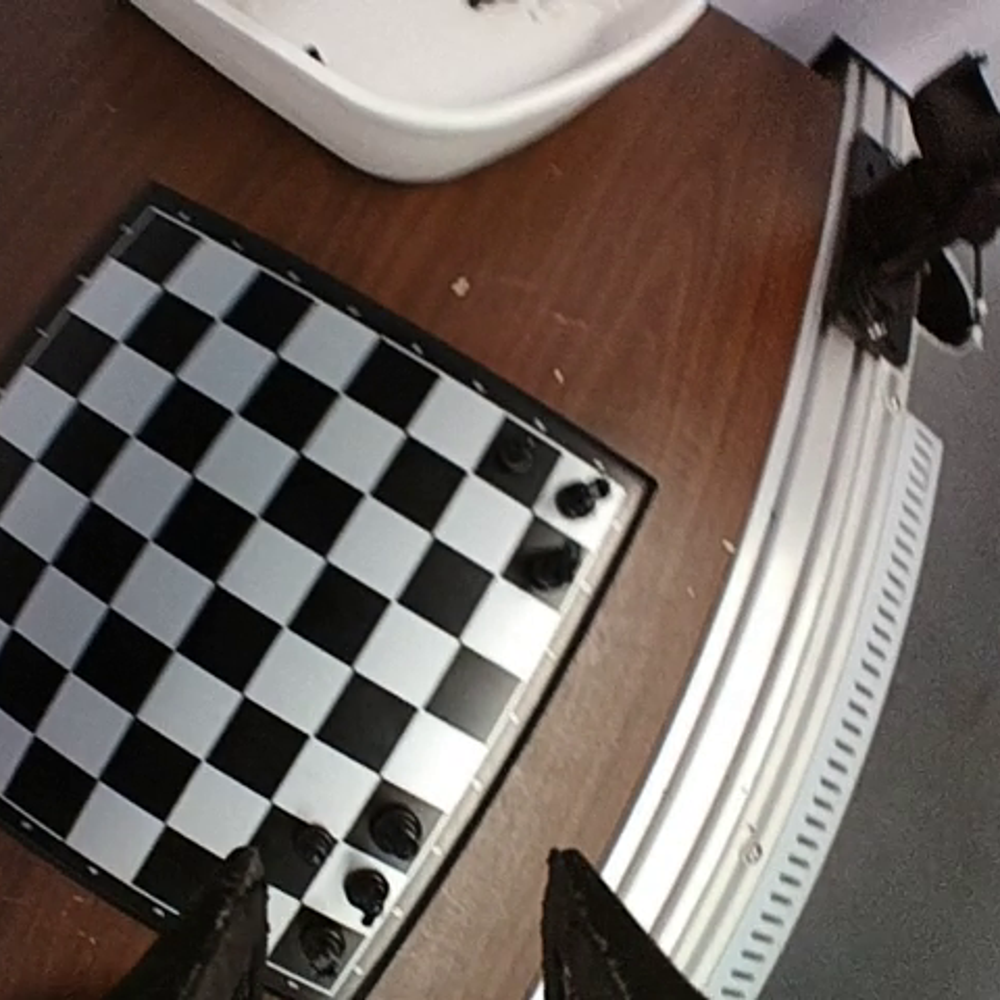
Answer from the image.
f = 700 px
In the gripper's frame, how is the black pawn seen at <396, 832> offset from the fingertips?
0.004 meters to the left, 0.134 meters down, 0.124 meters forward.

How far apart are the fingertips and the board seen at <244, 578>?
0.192 meters.

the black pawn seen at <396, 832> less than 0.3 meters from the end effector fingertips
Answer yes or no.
Yes.

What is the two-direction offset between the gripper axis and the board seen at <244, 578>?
0.064 meters to the left, 0.046 meters down.

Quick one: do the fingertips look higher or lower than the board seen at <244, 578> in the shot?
Lower.

